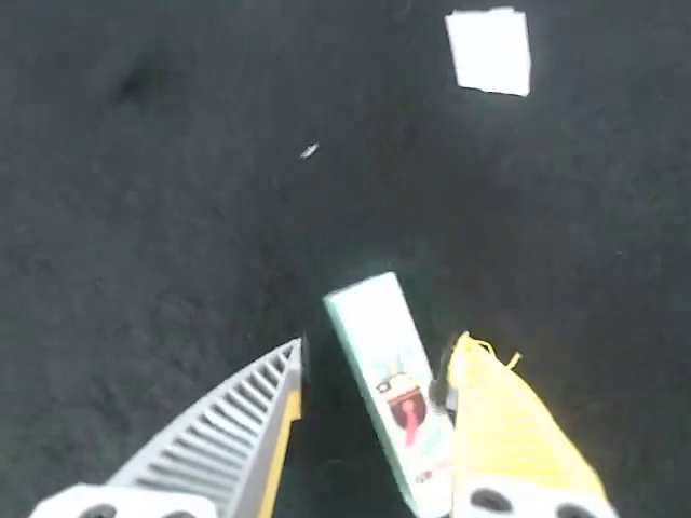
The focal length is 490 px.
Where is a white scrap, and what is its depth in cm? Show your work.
Pixel: (491, 51)
Edge pixels: (452, 57), (529, 50)
Size in the image = sqrt((529 - 452)^2 + (57 - 50)^2) = 77 px
Actual size: about 2.4 cm
Depth = focal length * actual size / size in the image = 490 * 2.4 / 77 = 15.3 cm
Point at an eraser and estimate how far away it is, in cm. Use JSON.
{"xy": [395, 395], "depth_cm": 12.8}
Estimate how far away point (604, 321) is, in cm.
14.9
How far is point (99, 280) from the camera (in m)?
0.130
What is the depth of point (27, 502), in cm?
12.5
